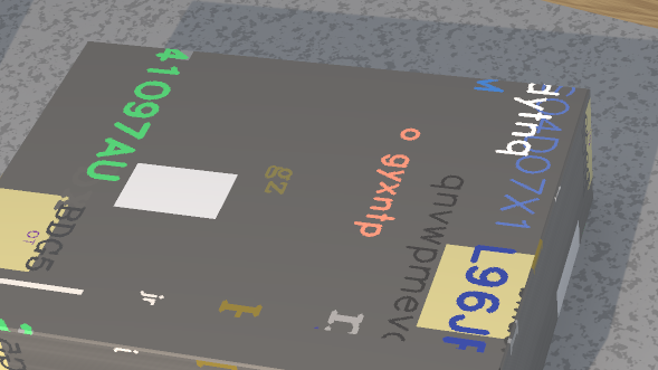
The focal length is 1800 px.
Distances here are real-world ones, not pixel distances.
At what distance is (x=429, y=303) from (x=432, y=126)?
0.089 metres

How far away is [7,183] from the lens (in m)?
0.646

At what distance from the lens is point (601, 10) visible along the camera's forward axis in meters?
1.811

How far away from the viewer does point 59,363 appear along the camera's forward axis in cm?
59.3

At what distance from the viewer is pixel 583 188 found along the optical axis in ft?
2.164

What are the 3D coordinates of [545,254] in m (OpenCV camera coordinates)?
(0.072, 0.023, 0.601)

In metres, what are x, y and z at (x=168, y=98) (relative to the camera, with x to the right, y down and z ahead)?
(-0.060, -0.032, 0.672)

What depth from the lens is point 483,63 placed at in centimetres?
75.6

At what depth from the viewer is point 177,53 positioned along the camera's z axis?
2.275 feet

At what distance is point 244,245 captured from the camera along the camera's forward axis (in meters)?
0.606

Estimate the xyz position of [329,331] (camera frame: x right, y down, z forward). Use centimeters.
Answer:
(0.0, 4.6, 57.1)

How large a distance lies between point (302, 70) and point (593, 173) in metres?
0.120

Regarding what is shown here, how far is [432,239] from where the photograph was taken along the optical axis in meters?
0.598

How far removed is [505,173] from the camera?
0.618 meters
